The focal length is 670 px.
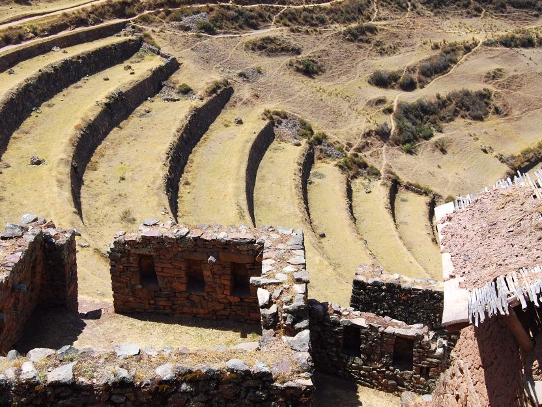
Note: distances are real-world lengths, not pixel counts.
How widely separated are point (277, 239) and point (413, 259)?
21.0 metres

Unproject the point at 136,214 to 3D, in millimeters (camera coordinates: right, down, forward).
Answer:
(-5824, 494, 28887)

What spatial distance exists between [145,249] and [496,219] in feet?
24.5

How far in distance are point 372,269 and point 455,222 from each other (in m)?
6.34

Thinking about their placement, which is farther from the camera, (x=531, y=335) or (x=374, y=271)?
(x=374, y=271)

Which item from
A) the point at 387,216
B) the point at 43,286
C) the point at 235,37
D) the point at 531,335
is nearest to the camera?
the point at 531,335

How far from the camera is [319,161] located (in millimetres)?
44492

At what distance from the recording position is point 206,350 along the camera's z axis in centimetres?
984

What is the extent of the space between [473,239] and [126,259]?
7.74 m

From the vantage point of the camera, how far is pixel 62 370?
914 cm

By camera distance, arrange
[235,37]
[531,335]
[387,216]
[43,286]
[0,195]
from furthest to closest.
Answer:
1. [235,37]
2. [387,216]
3. [0,195]
4. [43,286]
5. [531,335]

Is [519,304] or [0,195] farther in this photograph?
[0,195]

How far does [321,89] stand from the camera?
2129 inches

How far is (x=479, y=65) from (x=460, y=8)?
12.3 meters

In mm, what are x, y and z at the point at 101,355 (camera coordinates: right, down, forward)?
(-2427, 2166, 9533)

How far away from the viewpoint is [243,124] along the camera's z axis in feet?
146

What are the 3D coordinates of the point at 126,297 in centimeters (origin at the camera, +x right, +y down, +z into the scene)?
(-320, 208, 1473)

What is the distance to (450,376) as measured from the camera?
9.74m

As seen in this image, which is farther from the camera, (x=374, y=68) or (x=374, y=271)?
(x=374, y=68)

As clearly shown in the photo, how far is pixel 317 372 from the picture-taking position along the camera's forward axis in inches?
553

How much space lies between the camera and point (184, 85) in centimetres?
4568

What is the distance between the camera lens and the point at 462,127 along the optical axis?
5349 centimetres

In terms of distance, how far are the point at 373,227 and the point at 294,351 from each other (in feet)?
89.6
